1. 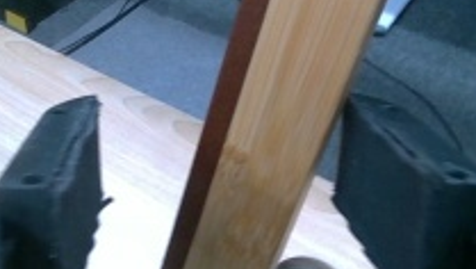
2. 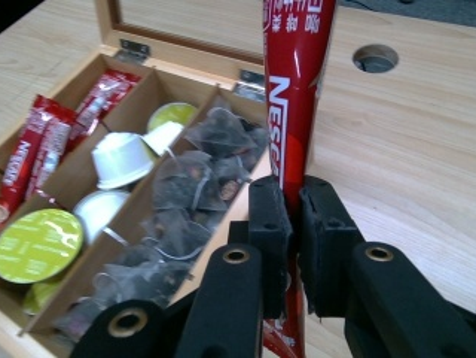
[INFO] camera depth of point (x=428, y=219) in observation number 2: 9.7 inches
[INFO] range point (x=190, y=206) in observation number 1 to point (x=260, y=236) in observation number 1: 0.7 inches
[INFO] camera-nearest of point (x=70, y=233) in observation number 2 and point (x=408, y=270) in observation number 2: point (x=408, y=270) in observation number 2
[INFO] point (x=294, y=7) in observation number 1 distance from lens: 3.3 inches
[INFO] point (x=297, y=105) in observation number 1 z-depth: 3.5 inches
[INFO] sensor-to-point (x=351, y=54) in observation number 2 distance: 14.2 inches
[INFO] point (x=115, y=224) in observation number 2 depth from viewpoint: 8.6 inches
